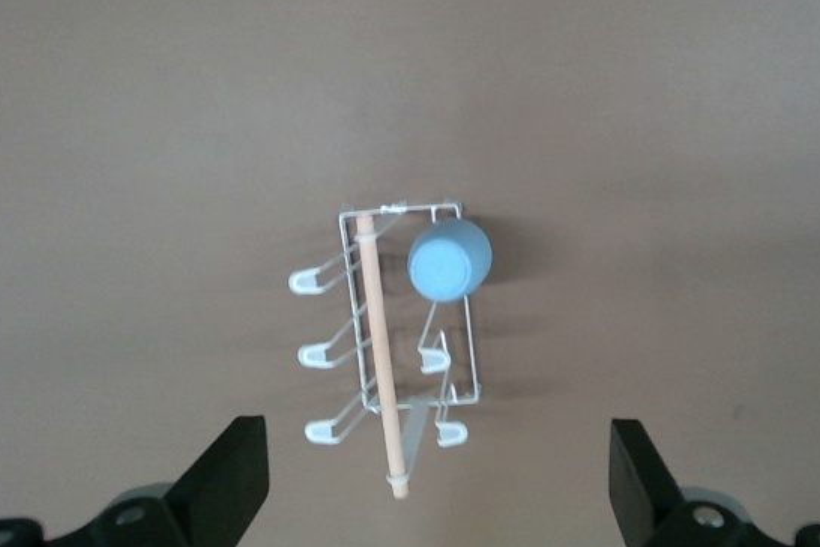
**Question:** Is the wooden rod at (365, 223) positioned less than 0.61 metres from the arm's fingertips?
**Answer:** yes

